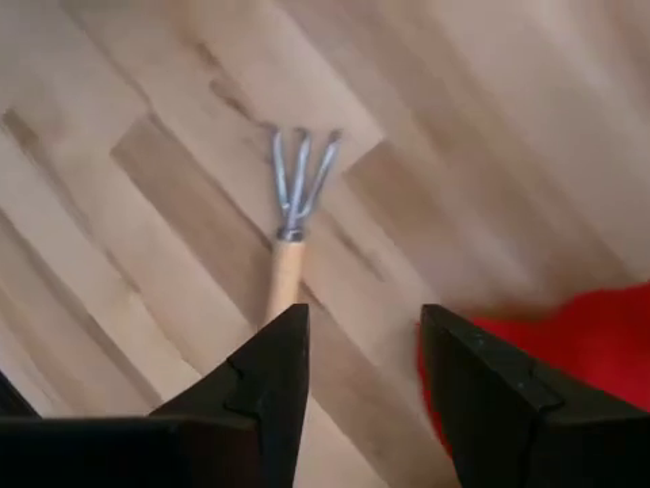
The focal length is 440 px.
The camera sees the surface at (184, 65) at a depth of 24.4 cm.
The camera's distance to the surface at (582, 103) comes out to 20.8 cm.
Judging by eye, the surface at (123, 180) is 26.8 cm from the camera.
The camera sees the surface at (256, 285) at a depth of 26.5 cm.
A straight line from the surface at (276, 164) to the surface at (370, 446) would be 18.3 cm long.
The direct distance between the surface at (256, 285) and the surface at (582, 103) works out to 19.9 cm.
The depth of the surface at (276, 164) is 24.6 cm.
